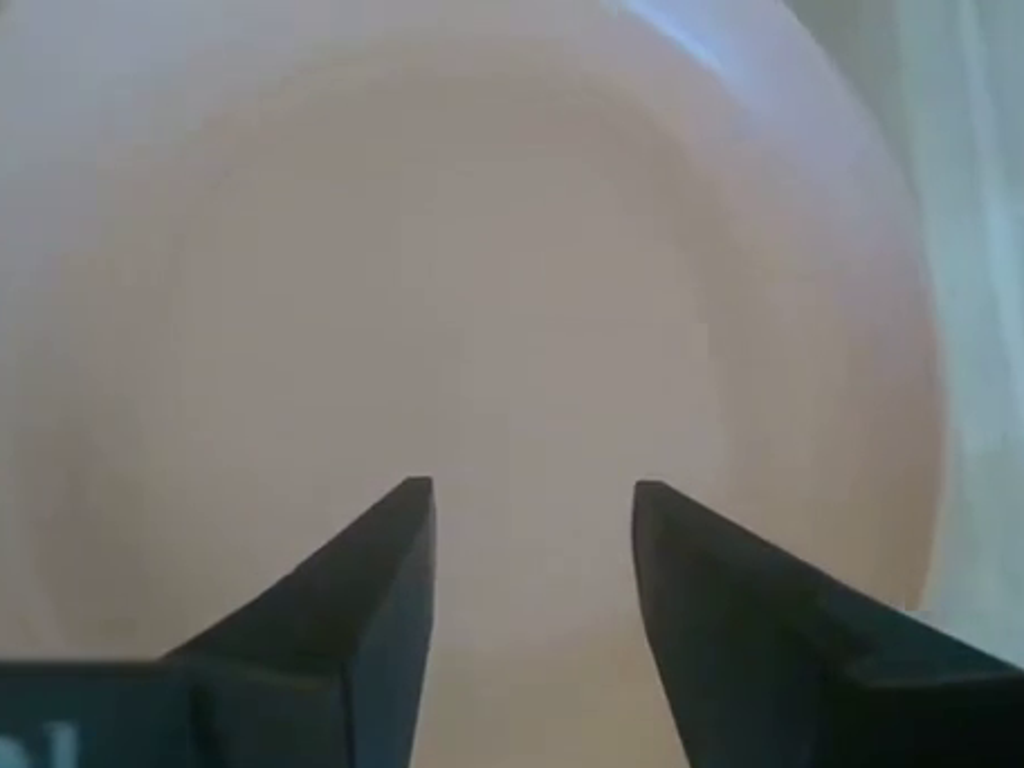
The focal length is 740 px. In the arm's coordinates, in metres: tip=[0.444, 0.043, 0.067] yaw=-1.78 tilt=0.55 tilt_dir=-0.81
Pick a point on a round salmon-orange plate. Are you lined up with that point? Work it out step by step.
Round salmon-orange plate: at (430, 270)
Where the gripper would land: (410, 504)
Offset right in the image ≈ 0.005 m
Offset up in the image ≈ 0.060 m
Image right, in the arm's axes = (cos(yaw), sin(yaw)) = (cos(-1.78), sin(-1.78)) = (-0.208, -0.978)
Image up, in the arm's axes = (-sin(yaw), cos(yaw)) = (0.978, -0.208)
Move = offset right * image right + offset up * image up = 0.005 * (-0.208, -0.978) + 0.060 * (0.978, -0.208) = (0.058, -0.017) m
New position = tip + move = (0.444, 0.043) + (0.058, -0.017) = (0.502, 0.026) m
Distance to move = sqrt(0.058^2 + (-0.017)^2) = 0.060 m
Lined up (within 0.02 m)? 0.060 >= 0.02, so no
